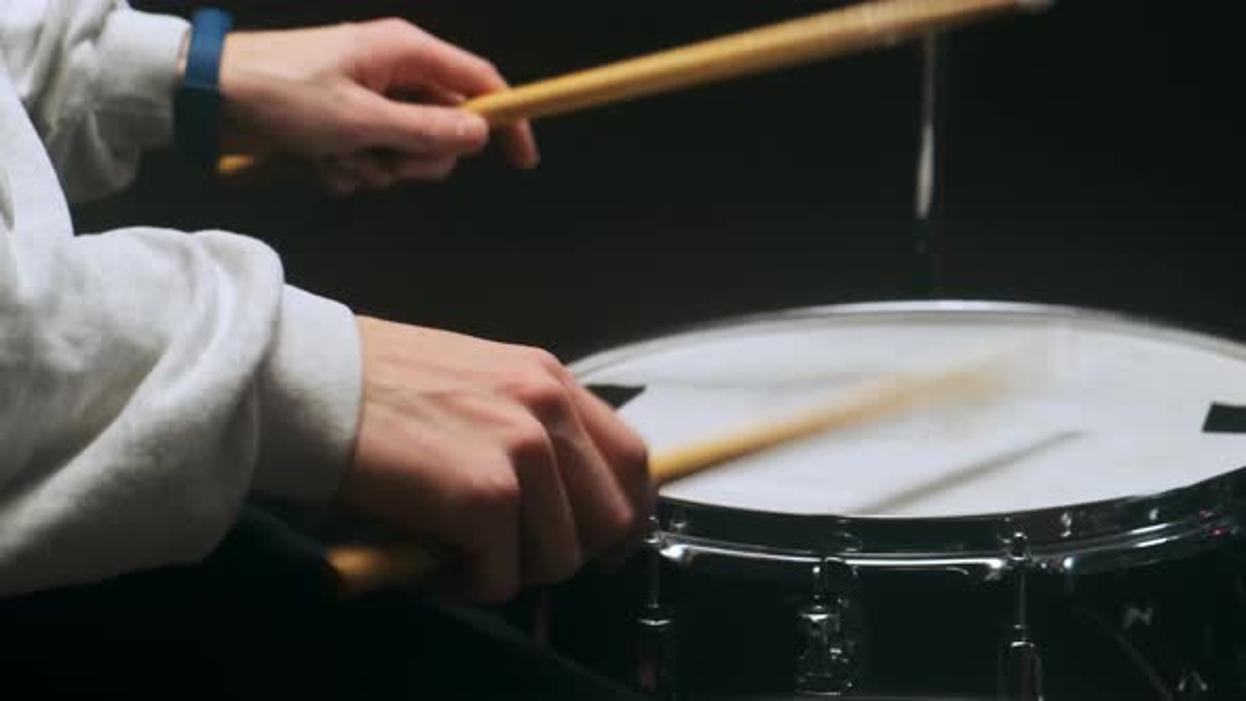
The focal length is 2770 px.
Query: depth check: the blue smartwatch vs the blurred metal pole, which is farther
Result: blurred metal pole
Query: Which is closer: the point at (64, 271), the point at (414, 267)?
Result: point at (64, 271)
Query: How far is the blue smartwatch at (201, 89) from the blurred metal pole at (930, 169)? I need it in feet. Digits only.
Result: 1.5
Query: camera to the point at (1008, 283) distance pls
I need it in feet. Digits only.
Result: 5.4
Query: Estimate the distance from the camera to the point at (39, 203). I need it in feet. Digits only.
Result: 2.9
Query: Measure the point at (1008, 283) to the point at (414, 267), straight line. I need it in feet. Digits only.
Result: 1.1
